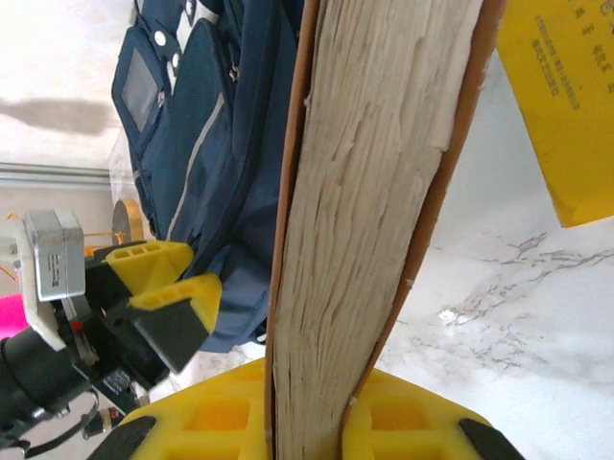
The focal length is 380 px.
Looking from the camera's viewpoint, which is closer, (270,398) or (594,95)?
(270,398)

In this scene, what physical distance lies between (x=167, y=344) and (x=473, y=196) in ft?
0.659

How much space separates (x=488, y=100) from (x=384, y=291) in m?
0.168

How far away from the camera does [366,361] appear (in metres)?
0.066

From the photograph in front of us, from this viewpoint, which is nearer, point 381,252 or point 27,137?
point 381,252

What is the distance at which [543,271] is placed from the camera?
173mm

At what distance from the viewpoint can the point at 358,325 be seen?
64 mm

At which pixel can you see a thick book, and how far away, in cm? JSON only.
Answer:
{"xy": [374, 192], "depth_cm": 5.9}

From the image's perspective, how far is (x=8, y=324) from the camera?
570 mm

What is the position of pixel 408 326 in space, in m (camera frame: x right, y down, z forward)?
(0.063, 0.058, 0.234)

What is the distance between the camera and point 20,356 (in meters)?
0.226

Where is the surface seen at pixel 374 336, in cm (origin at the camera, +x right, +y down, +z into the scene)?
(1.2, 1.8, 6.5)

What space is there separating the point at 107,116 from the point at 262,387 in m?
0.796

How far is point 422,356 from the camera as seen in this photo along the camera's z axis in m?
0.226

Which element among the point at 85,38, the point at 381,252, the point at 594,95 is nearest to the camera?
the point at 381,252

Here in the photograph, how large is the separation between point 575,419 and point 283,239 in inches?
7.06

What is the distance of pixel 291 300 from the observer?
0.207 feet

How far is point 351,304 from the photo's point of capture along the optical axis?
63 mm
